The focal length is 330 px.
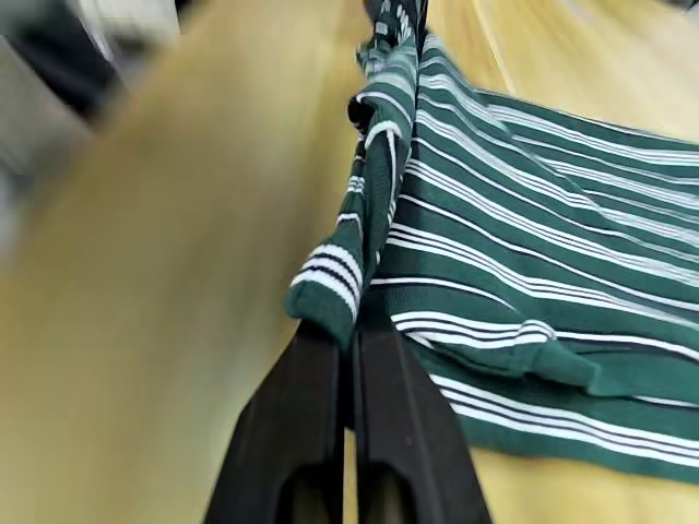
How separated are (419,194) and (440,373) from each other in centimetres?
8.0

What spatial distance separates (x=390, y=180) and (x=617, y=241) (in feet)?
0.479

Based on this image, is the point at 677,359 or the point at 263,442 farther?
the point at 677,359

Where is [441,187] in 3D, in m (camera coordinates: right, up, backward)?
(0.044, 0.046, -0.160)

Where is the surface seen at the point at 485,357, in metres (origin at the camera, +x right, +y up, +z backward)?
(0.050, -0.028, -0.123)

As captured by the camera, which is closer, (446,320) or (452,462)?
(452,462)

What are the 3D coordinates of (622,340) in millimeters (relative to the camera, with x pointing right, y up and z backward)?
(112, -24, -138)

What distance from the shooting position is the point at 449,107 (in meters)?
0.195

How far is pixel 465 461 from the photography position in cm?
5.6

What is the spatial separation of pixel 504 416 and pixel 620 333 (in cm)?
6.6

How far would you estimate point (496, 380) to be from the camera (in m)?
0.125

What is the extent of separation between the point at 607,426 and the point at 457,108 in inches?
7.00

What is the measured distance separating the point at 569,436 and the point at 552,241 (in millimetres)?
91

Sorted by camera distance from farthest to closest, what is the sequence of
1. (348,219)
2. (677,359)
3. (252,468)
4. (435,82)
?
1. (435,82)
2. (677,359)
3. (348,219)
4. (252,468)

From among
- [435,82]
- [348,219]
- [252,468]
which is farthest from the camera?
[435,82]

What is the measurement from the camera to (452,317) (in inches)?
4.95

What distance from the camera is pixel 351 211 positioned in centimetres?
10.8

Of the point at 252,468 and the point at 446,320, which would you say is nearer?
the point at 252,468

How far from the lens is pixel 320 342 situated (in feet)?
0.229

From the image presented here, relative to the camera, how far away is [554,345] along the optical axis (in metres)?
0.127

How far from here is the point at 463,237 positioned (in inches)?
5.83

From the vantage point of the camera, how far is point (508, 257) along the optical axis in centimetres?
15.2

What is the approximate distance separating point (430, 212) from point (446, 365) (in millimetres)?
67
